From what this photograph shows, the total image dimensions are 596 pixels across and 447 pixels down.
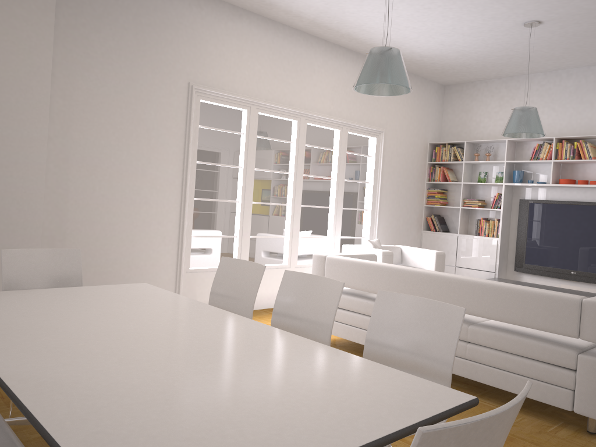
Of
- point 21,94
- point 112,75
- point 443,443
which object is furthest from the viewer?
point 112,75

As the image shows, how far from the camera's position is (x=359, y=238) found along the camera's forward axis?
24.9 feet

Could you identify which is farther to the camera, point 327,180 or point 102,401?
point 327,180

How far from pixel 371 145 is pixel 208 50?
2.99 metres

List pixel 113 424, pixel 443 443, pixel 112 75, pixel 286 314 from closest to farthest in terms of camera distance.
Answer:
1. pixel 443 443
2. pixel 113 424
3. pixel 286 314
4. pixel 112 75

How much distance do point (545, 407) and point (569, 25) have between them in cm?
422

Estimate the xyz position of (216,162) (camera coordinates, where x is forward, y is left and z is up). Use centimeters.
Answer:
(582, 92, 56)

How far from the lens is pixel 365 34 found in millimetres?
6462

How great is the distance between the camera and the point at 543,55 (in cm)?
682

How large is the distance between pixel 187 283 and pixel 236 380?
4.01 meters

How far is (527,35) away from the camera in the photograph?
6.11m

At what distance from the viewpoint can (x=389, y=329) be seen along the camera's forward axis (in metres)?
2.46

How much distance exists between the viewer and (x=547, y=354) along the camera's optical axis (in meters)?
3.40

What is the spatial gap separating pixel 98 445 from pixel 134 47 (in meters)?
4.53

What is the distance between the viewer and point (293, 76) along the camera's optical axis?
6463mm

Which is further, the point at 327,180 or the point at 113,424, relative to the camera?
the point at 327,180

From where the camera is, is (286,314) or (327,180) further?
(327,180)

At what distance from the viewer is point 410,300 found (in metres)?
2.46

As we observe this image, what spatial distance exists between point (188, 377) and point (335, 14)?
5076 mm

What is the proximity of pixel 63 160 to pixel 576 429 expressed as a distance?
4.53 meters

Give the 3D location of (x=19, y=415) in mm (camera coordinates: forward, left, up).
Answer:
(2964, 1599, -1167)

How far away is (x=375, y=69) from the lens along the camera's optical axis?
3.85m

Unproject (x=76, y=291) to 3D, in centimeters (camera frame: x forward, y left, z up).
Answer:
(303, 130, -46)
